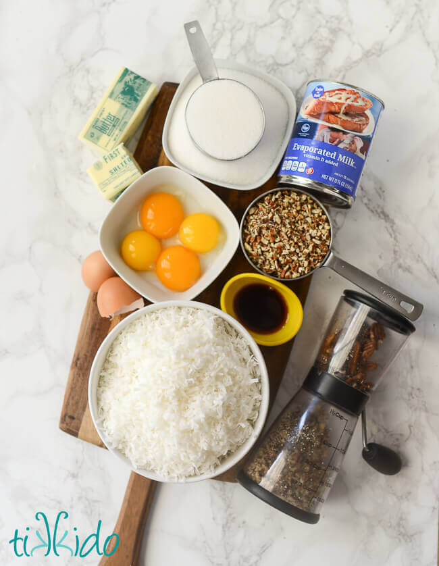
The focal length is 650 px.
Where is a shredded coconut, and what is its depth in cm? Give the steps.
Pixel: (178, 392)
Edge pixels: (154, 471), (202, 309)
Size in pixels = √((202 − 154)² + (471 − 309)²) = 169 px
Actual size ≈ 14.0 cm
Distance = focal length × actual size / size in pixels = 650 × 14.0 / 169 = 53.8 cm
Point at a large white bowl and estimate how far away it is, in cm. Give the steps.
Pixel: (102, 360)
Edge pixels: (96, 354), (263, 423)
Size in pixels = √((263 − 96)² + (423 − 354)²) = 181 px
Actual size ≈ 15.2 cm
Distance = focal length × actual size / size in pixels = 650 × 15.2 / 181 = 54.6 cm
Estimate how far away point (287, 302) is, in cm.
60.9
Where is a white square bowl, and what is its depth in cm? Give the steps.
Pixel: (132, 204)
Edge pixels: (100, 246), (235, 219)
Size in pixels = √((235 − 100)² + (246 − 219)²) = 138 px
Actual size ≈ 12.9 cm
Distance = focal length × actual size / size in pixels = 650 × 12.9 / 138 = 60.8 cm
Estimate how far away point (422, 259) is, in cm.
64.6
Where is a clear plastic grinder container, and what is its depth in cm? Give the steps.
Pixel: (326, 408)
Edge pixels: (273, 505), (381, 304)
Size in pixels = √((381 − 273)² + (505 − 304)²) = 228 px
Actual size ≈ 20.6 cm
Distance = focal length × actual size / size in pixels = 650 × 20.6 / 228 = 58.7 cm
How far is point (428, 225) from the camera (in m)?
0.65
